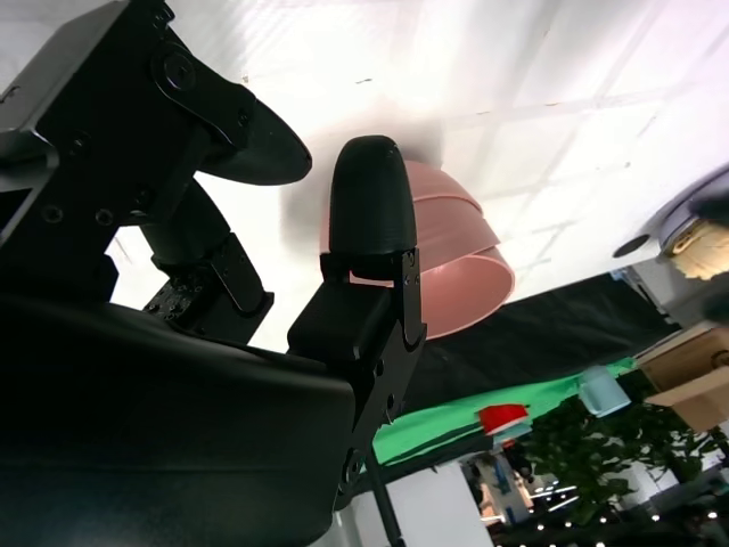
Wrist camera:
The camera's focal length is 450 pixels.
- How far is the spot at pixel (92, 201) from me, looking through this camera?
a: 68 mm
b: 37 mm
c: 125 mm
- a
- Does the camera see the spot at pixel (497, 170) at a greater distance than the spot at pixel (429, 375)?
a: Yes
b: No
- b
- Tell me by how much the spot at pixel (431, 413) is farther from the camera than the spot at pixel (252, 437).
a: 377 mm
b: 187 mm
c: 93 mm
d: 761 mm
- d
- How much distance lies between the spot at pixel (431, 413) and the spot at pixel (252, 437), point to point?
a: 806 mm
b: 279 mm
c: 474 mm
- a
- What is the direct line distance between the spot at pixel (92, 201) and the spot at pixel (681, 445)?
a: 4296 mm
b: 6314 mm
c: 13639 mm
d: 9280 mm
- a
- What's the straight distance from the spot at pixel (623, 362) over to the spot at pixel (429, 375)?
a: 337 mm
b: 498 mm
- b
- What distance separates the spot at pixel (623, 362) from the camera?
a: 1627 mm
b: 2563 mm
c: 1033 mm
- c
